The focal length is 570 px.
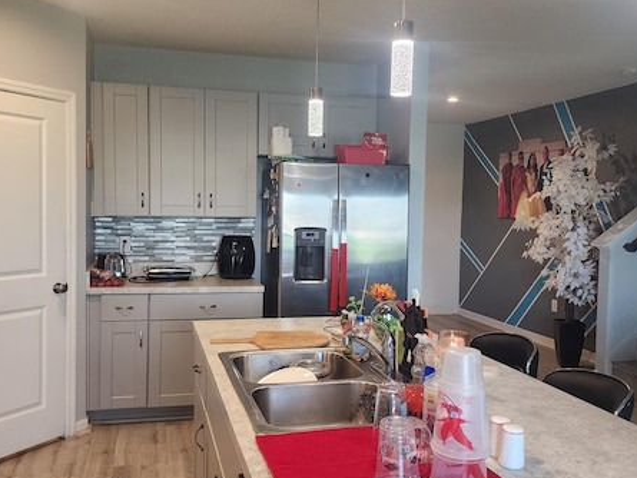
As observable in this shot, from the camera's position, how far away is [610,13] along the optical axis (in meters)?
3.32

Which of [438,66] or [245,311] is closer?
[245,311]

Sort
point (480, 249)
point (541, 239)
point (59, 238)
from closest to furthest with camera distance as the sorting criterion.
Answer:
point (59, 238) < point (541, 239) < point (480, 249)

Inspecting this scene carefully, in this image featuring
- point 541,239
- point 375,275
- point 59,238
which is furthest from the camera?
point 541,239

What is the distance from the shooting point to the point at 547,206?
6.14 m

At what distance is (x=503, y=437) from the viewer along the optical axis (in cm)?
126

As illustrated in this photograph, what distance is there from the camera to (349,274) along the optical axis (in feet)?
12.7

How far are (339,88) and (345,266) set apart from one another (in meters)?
1.53

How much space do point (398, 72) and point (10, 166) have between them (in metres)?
2.30

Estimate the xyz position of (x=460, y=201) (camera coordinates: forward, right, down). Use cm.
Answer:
(778, 191, -51)

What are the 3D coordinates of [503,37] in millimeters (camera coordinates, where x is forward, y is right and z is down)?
(3807, 1207, -1319)

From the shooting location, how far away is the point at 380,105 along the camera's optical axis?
4.42 m

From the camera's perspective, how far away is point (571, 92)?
5.56 metres

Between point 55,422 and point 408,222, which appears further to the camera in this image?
point 408,222

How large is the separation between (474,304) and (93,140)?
5.36 metres

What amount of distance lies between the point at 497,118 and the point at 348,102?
3318 millimetres

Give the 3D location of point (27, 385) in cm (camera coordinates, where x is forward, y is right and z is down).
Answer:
(316, -167, 84)

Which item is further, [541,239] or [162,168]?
[541,239]

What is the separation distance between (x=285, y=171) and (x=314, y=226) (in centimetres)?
42

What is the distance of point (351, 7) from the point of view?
10.6 feet

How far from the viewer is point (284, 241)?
12.3 feet

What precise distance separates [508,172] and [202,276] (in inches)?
162

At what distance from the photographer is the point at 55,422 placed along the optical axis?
3328 millimetres
